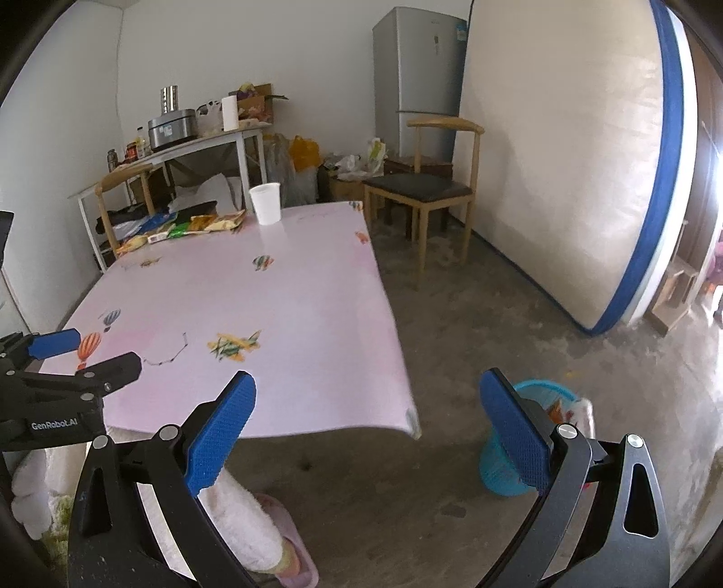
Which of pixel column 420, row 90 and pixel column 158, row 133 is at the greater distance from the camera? pixel column 420, row 90
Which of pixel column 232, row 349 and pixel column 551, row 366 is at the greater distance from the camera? pixel column 551, row 366
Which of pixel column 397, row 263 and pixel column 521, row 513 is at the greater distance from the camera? pixel column 397, row 263
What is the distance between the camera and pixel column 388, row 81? ~1550 millimeters
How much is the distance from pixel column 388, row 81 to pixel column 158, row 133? ~1547 millimeters
